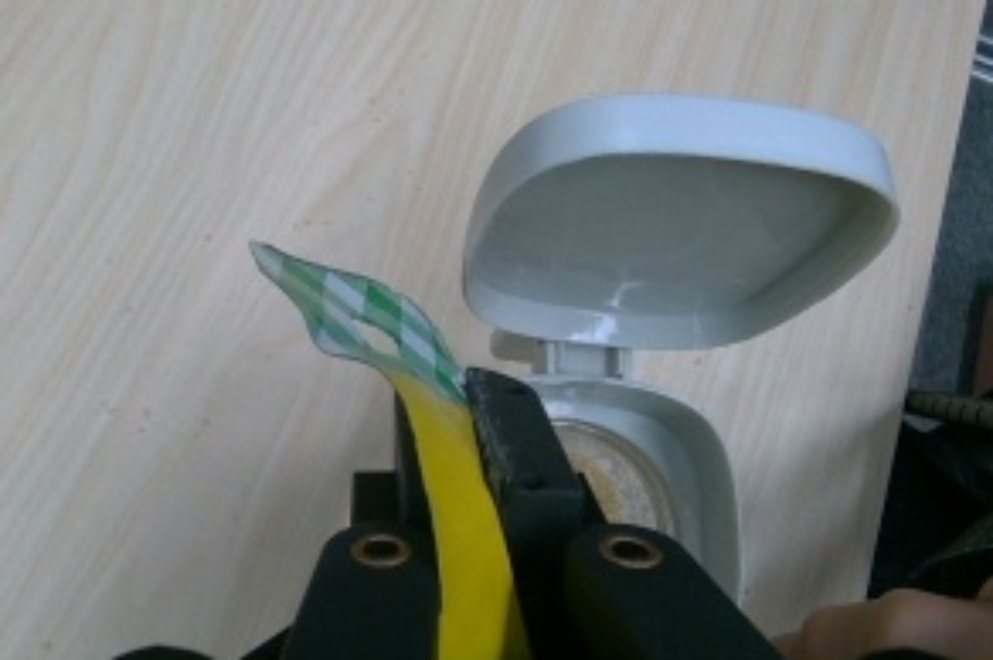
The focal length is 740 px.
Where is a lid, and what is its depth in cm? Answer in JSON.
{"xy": [681, 212], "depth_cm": 13.9}
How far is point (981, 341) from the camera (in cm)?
100.9
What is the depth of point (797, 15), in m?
0.349
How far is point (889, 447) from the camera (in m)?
0.296
